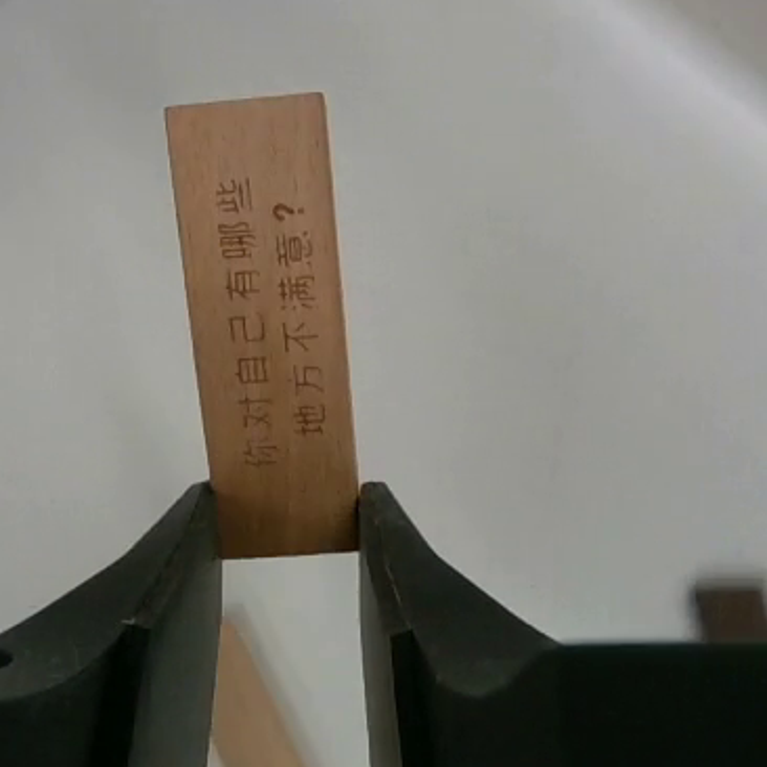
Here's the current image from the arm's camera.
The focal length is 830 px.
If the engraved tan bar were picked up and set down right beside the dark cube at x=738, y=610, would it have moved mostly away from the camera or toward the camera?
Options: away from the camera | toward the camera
away from the camera

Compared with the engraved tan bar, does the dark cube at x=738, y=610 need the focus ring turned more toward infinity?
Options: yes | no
yes

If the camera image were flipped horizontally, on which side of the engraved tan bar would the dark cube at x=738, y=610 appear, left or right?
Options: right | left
left

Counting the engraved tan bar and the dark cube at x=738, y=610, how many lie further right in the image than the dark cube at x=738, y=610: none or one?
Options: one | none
none

